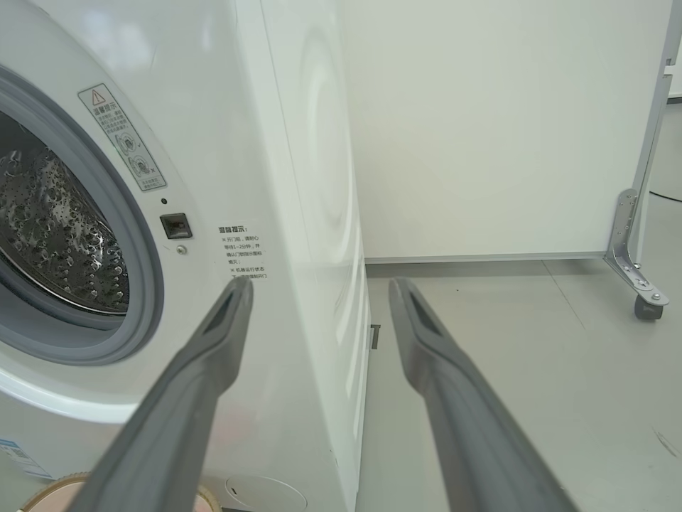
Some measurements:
Can you tell me whether pixel (512, 398) or pixel (217, 212) is closer to the camera? -> pixel (217, 212)
Can you tell me whether pixel (87, 277) or pixel (591, 435) is closer to the camera? -> pixel (87, 277)
Can you tell me whether pixel (13, 308) or pixel (522, 73) is closer to the camera? -> pixel (13, 308)
How far from pixel (13, 308) is pixel (596, 140) (millimeters)? A rough figure will do. Leave out the unit. -> 1065
